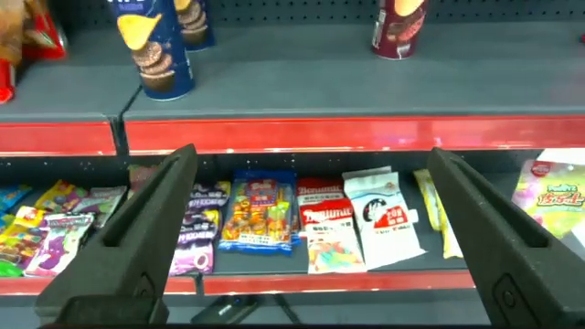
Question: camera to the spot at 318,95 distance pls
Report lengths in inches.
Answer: 15.0 in

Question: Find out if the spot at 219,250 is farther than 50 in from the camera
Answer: nope

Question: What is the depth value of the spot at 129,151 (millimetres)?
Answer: 360 mm

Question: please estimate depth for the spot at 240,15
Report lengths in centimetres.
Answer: 55.8 cm

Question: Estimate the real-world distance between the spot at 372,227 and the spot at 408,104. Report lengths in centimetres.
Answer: 39.6 cm

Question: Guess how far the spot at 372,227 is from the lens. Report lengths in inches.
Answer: 27.2 in

